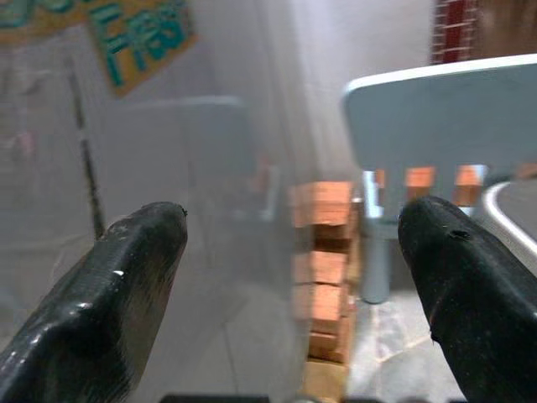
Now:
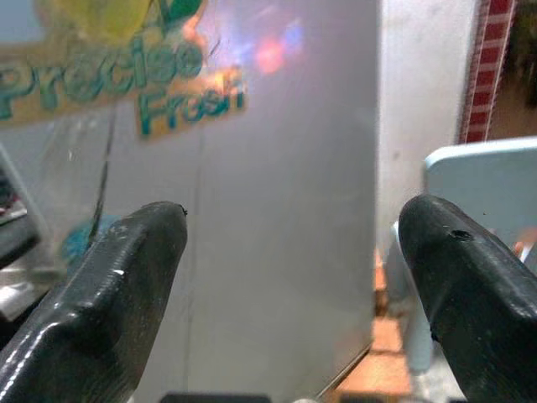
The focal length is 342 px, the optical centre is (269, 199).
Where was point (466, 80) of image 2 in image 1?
out of view
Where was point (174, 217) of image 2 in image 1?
on the gripper
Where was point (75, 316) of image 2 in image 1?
on the gripper
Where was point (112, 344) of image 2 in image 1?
on the gripper
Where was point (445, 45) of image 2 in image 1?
out of view
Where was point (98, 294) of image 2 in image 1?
on the gripper
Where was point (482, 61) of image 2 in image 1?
out of view
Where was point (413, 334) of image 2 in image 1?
[367, 267]
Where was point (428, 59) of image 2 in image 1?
out of view
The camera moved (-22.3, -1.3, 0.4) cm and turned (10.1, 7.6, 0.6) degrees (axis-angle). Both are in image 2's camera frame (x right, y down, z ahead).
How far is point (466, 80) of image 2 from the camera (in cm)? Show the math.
Match in image 1: out of view, so can't triangulate
Depth ~ 82.8 cm
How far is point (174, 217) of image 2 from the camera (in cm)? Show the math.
Match in image 1: it moves with the camera, so can't triangulate
Depth ~ 9.2 cm
